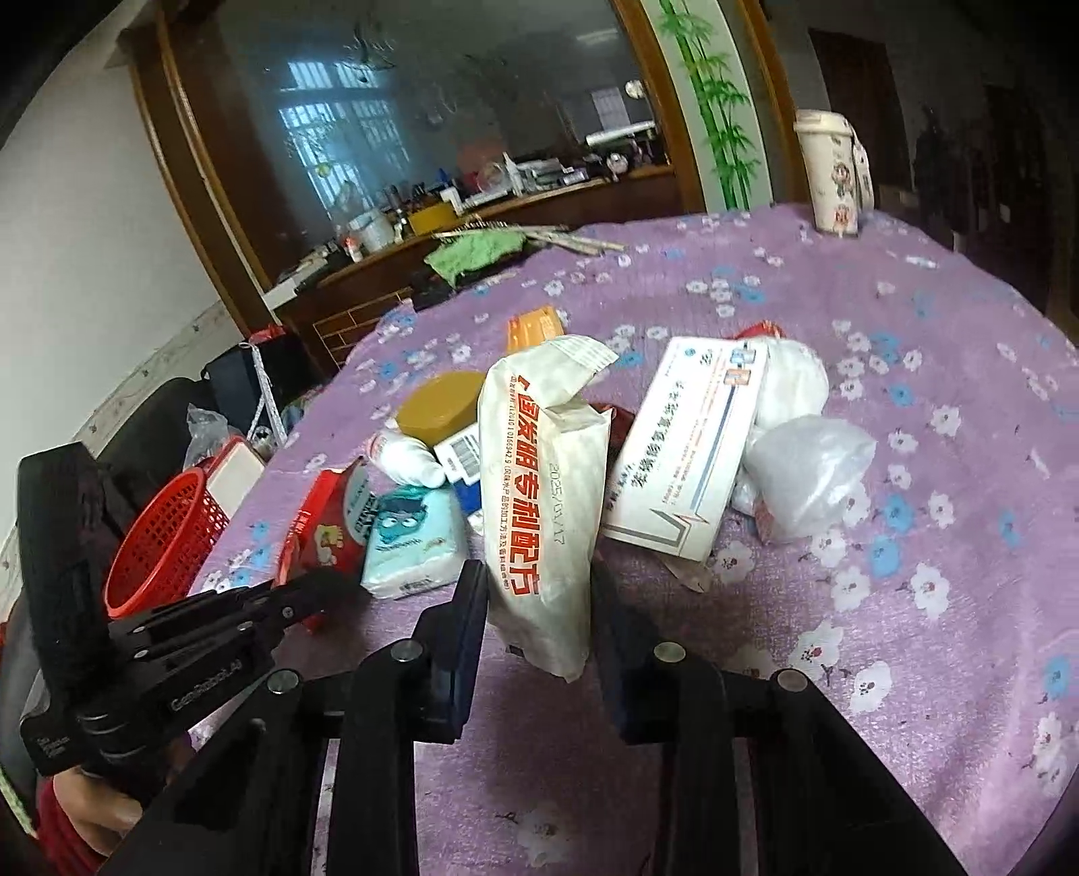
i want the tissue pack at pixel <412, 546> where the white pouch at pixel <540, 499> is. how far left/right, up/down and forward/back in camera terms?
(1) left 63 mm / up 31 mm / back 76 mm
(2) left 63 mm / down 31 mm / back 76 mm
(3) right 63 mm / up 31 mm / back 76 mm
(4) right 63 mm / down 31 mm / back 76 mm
3
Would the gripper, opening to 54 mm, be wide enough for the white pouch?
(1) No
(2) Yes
2
